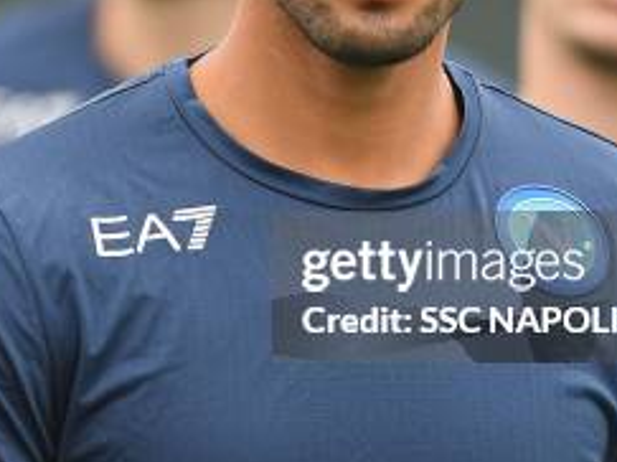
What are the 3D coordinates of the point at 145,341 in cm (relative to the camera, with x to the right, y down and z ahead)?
(-19, 13, 786)

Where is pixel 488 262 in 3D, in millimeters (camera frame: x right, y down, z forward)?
(220, 39, 8292)

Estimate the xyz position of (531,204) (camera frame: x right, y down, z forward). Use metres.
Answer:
(0.27, -0.03, 8.35)

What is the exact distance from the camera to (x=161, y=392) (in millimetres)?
7816

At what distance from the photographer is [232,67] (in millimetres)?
8357

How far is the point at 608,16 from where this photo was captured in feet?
42.9

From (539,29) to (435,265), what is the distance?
5.14m

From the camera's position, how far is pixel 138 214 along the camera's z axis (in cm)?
805

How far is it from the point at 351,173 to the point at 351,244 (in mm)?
121

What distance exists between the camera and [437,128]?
27.7ft

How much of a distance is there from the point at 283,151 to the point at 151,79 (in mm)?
279

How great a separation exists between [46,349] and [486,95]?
1.10 metres

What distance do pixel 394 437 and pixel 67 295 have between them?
0.42 m

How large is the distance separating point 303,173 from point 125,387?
1.71ft

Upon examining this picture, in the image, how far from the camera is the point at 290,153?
826cm

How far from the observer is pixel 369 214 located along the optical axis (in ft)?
27.0

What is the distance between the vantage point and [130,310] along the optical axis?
788 centimetres

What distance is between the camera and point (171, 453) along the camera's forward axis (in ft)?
25.6
